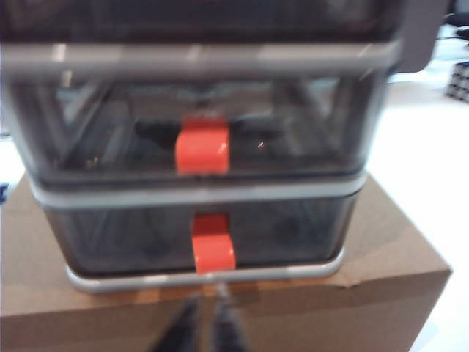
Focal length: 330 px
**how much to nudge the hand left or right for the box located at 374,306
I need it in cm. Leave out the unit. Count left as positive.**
-8

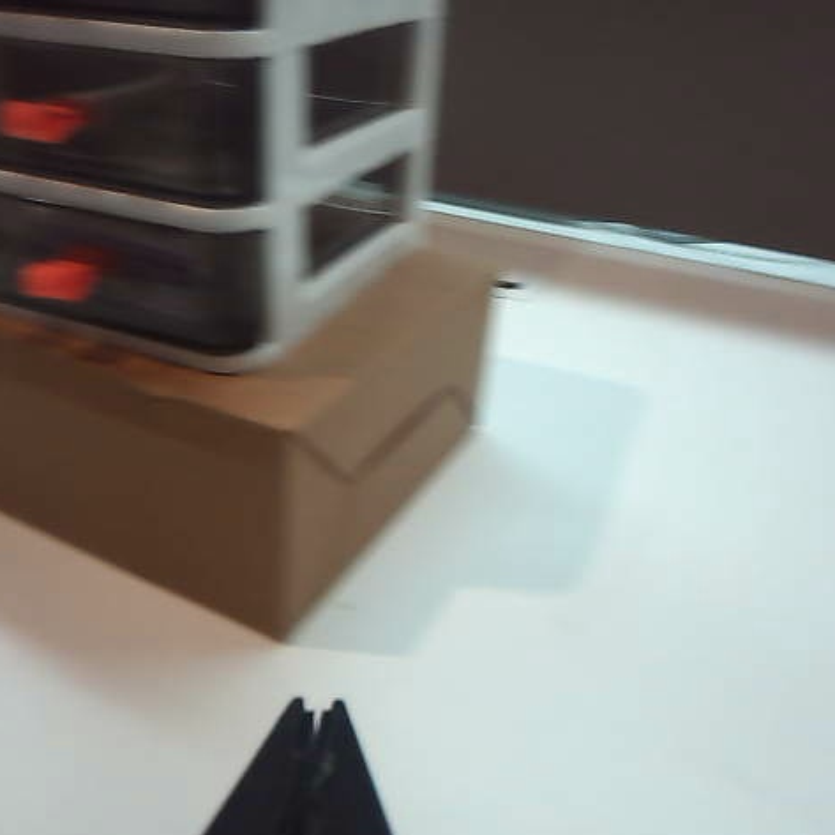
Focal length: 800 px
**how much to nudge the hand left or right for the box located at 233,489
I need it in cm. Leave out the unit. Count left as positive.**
5

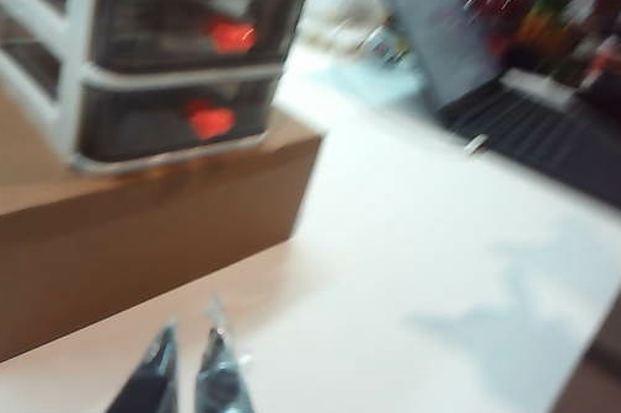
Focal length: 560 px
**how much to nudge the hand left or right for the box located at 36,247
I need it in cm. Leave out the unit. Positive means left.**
9

